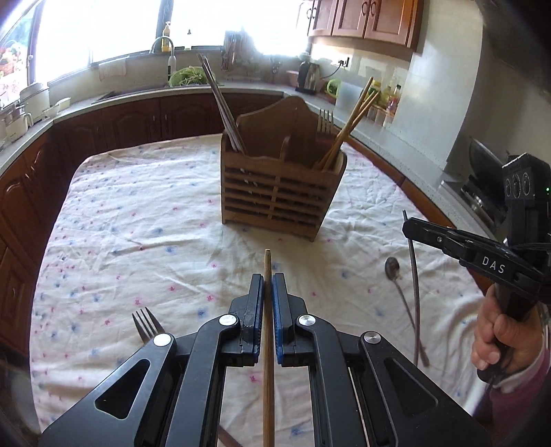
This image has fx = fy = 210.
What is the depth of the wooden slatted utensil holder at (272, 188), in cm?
24.6
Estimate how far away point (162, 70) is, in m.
1.113
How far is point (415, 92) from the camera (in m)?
0.620
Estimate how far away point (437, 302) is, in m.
0.249
